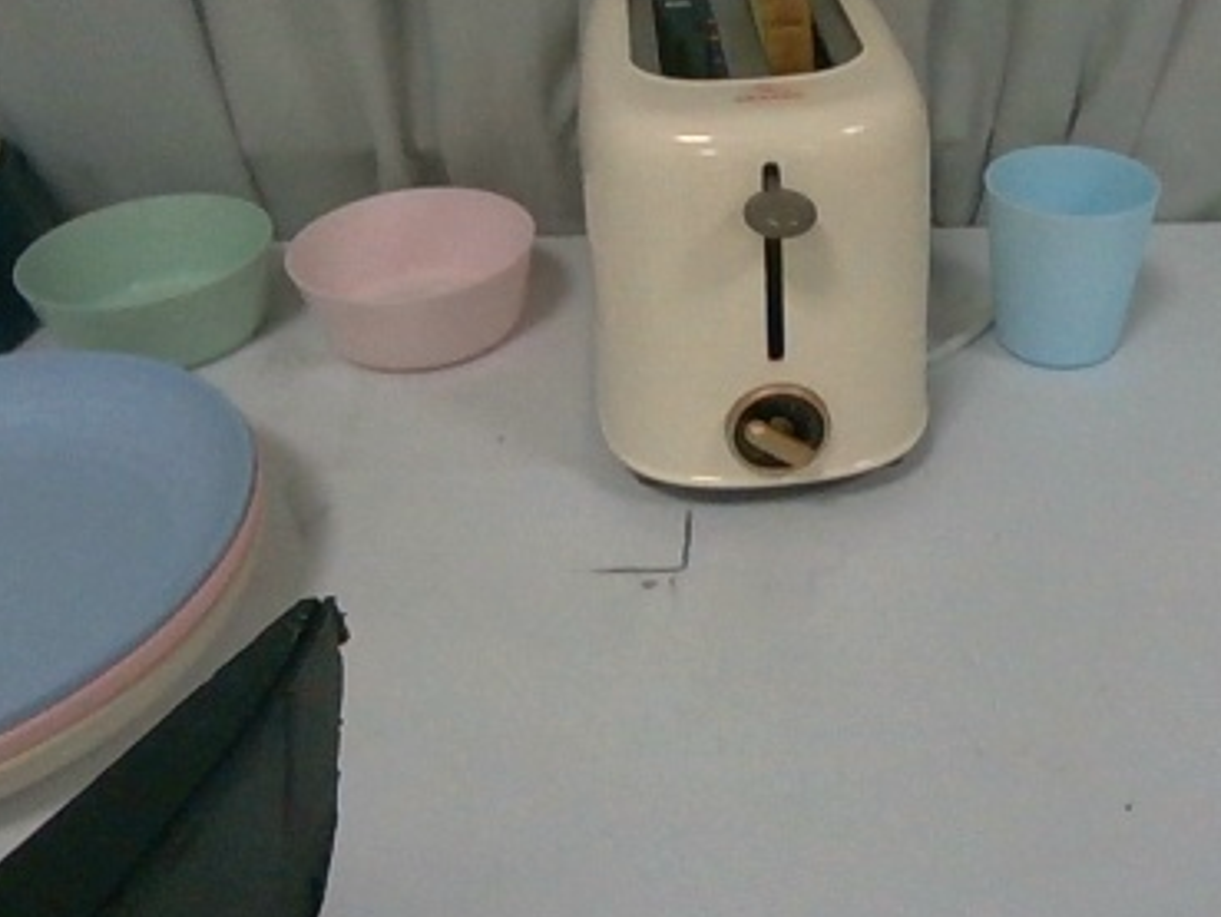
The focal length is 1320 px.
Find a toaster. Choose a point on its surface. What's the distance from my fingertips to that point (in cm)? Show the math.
Where the fingertips would meet: at (823, 607), depth ≈ 10.0 cm
Toaster: at (759, 203), depth ≈ 43.7 cm
Forward = object depth - fingertip depth = 43.7 - 10.0 = 33.7 cm
Right of the fingertips ≈ 0.5 cm
Down from the fingertips ≈ -5.8 cm
Straight-line distance = sqrt(forward^2 + right^2 + down^2) = sqrt(33.7^2 + 0.5^2 + (-5.8)^2) = 34.2 cm
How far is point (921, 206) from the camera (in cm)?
48.1
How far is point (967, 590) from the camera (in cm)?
47.2
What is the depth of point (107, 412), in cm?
54.3
